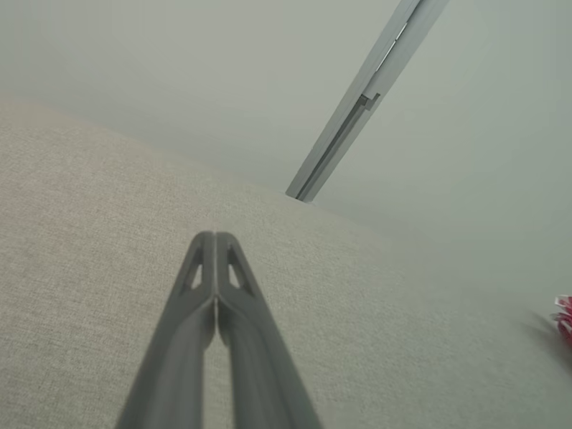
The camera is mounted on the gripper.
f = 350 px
As far as I can tell, the surface at <189, 153> is 69.4cm from the camera.
The estimated depth of the surface at <300, 347> from the camera is 25.1cm.
The estimated depth of the surface at <558, 46> from the camera is 67.3cm.
Looking through the camera, the surface at <481, 402> is about 31.4cm away.
The surface at <482, 381> appears at a camera distance of 33.8cm.
As the crow flies, the surface at <10, 261> to the surface at <558, 46> is 86.5cm.
The distance from the camera to the surface at <495, 135> exceeds that to the surface at <10, 261> by 57.9cm.
